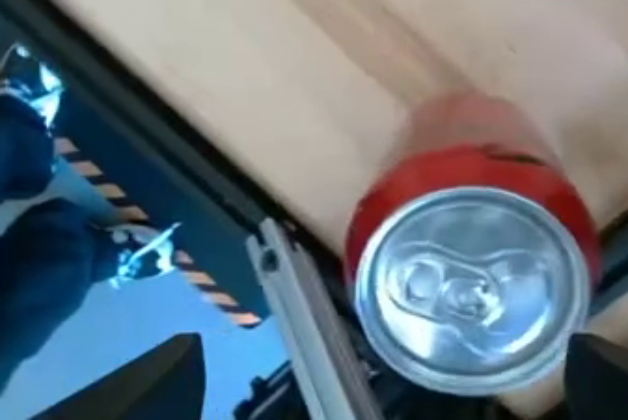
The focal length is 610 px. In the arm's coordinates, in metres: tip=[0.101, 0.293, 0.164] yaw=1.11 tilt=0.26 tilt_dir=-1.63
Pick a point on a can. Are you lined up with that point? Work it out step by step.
Can: pixel (472, 236)
Where the gripper would land: (421, 269)
Gap right in the image ≈ 0.011 m
Gap up in the image ≈ 0.009 m
Image right, in the arm's axes = (cos(yaw), sin(yaw)) = (cos(1.11), sin(1.11)) = (0.445, 0.896)
Image up, in the arm's axes = (-sin(yaw), cos(yaw)) = (-0.896, 0.445)
Move = gap right × image right + gap up × image up = 0.011 × (0.445, 0.896) + 0.009 × (-0.896, 0.445) = (-0.003, 0.014) m
New position = tip + move = (0.101, 0.293) + (-0.003, 0.014) = (0.098, 0.307) m
Length of the move = √((-0.003)² + 0.014²) = 0.014 m
Lined up (within 0.02 m)? 0.014 < 0.02, so yes
